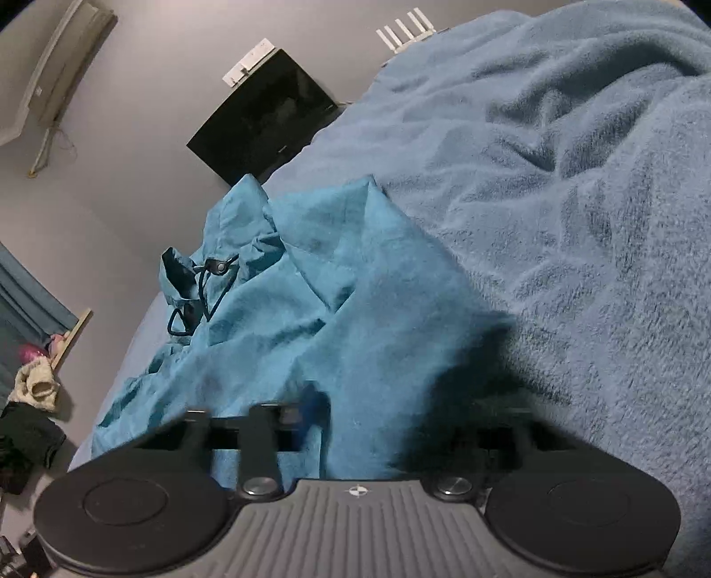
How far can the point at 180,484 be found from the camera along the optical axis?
0.167ft

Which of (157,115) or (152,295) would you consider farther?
(152,295)

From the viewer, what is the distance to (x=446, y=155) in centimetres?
27.4

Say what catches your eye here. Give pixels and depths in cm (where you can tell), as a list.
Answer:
- white router [407, 29]: 125.2 cm
- blanket [577, 200]
- black monitor [266, 116]: 148.1 cm

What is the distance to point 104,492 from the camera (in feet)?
0.14

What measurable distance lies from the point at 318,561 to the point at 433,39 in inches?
30.88

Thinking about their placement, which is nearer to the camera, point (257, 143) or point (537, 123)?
point (537, 123)

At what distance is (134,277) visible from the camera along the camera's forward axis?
6.836 feet

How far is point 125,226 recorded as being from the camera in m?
2.02

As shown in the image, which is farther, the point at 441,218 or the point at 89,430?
the point at 89,430

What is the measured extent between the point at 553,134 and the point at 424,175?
0.13 metres

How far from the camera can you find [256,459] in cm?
6.5

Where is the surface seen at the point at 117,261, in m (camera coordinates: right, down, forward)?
(-1.818, -0.365, 2.005)

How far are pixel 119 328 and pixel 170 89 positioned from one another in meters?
1.60

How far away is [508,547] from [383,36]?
6.304 feet

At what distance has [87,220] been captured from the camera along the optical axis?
6.162ft

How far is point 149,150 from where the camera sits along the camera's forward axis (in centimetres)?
167.8

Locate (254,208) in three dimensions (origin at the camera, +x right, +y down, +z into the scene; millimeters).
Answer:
(-167, -163, 499)
